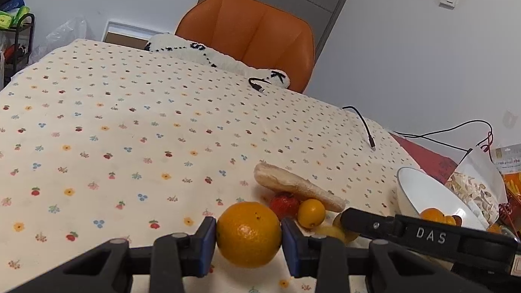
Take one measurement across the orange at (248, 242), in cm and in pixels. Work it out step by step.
True span ≈ 3.6 cm
Opposite edges: (248, 201), (248, 268)
Span in pixels = 268 - 201 = 67 px
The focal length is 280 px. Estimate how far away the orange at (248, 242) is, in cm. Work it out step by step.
Distance = focal length * true span / span in pixels = 280 * 3.6 / 67 = 15.0 cm
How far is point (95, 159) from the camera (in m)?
0.204
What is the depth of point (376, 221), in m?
0.179
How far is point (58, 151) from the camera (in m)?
0.191
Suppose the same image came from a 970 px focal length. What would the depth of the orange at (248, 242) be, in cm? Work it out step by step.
Distance = focal length * true span / span in pixels = 970 * 3.6 / 67 = 52.1 cm
